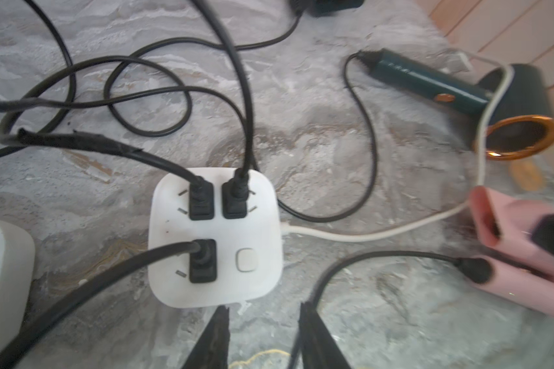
sensor-to-white power strip at (215, 236) distance (mm): 160
fingertip-to-white power strip at (215, 236) lateral offset (mm; positive means right): -36
